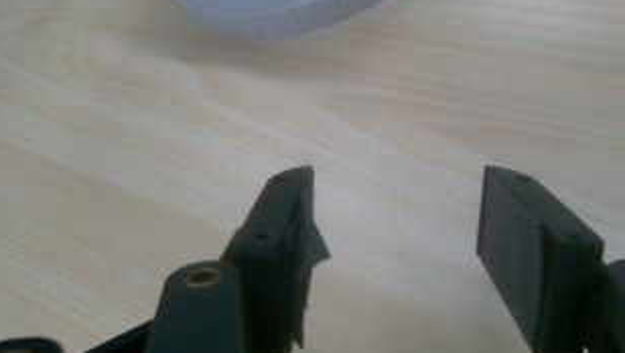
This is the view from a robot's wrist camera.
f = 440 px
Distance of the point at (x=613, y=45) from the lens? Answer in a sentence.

Its depth is about 15.3 cm.

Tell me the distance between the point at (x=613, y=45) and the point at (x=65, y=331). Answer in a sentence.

The distance is about 23.9 cm.

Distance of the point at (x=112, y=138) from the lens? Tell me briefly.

Around 21.9 cm.

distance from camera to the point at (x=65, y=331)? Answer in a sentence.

I'd estimate 18.6 cm.

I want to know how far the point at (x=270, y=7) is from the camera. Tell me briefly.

19.8 cm or so.

